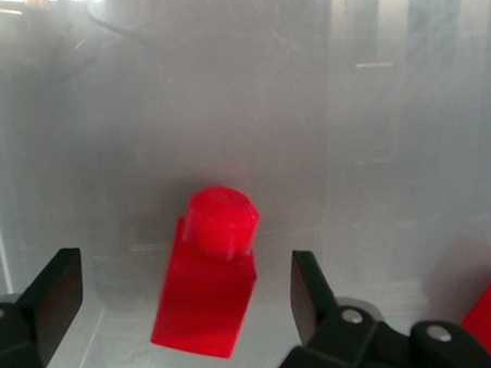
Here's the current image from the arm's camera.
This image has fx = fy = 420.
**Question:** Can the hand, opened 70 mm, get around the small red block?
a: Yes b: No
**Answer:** a

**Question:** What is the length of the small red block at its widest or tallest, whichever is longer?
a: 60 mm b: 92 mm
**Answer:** a

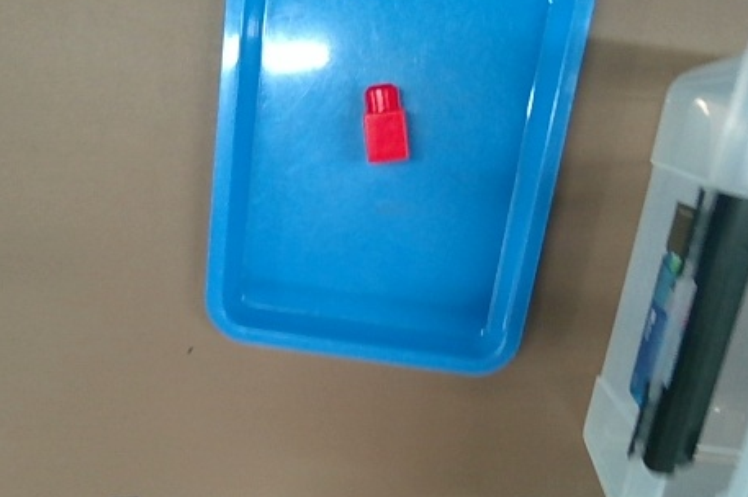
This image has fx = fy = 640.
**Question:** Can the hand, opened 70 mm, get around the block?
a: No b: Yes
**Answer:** b

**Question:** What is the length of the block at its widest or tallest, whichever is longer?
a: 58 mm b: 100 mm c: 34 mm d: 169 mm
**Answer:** a

